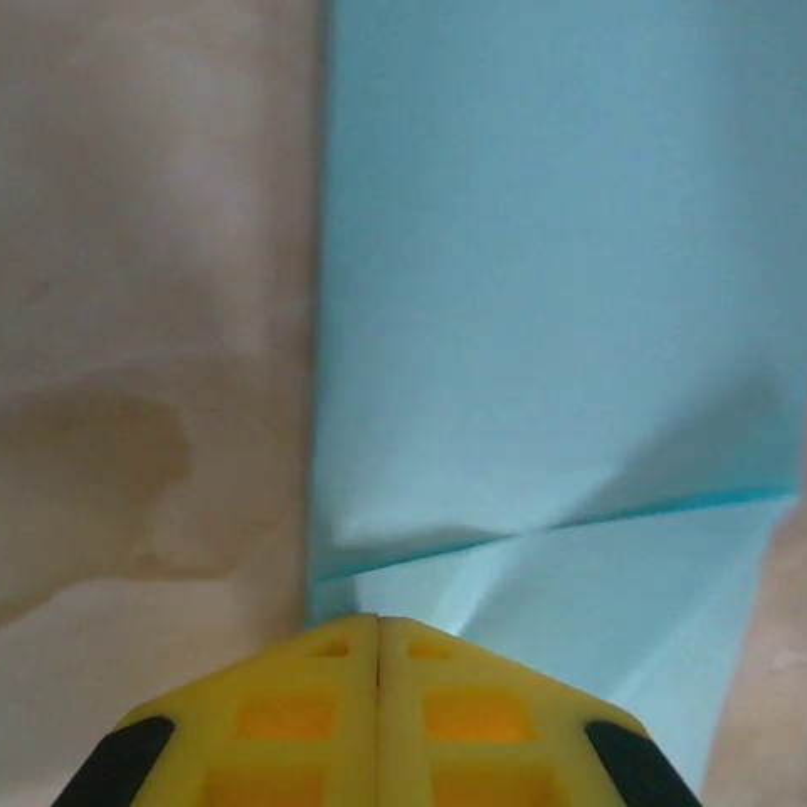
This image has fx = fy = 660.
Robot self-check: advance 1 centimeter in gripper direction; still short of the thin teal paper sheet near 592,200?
Yes
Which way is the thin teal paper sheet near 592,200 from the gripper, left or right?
Right
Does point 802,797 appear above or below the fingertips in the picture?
Below
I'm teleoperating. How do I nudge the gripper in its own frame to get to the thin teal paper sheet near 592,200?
Right 1.1 inches, then up 2.3 inches, then forward 1.0 inches
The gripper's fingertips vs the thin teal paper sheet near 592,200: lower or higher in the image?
Lower
